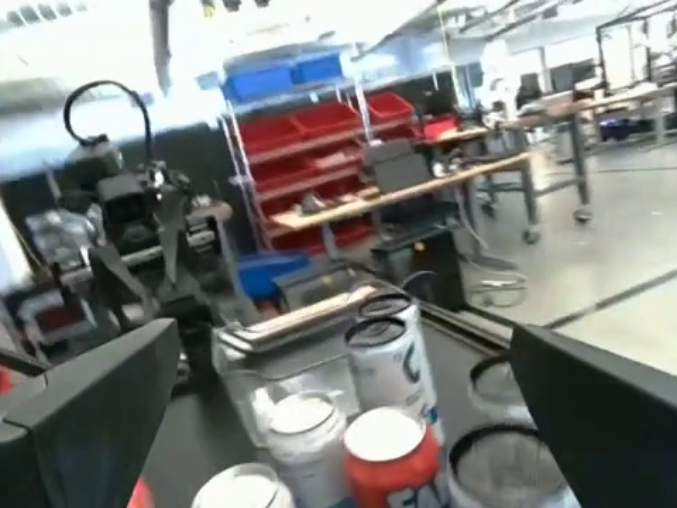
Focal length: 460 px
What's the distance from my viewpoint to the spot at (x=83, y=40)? 3.62 m.
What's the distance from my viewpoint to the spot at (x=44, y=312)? 2.30 m.
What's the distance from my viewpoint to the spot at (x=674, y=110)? 4.52 m.
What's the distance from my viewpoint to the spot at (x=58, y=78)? 3.62 m.
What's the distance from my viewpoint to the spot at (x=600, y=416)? 0.08 m.
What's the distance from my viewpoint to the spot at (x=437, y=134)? 4.17 m.
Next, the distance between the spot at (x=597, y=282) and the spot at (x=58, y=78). 4.19 m.
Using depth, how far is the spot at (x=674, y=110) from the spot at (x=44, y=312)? 5.47 m.
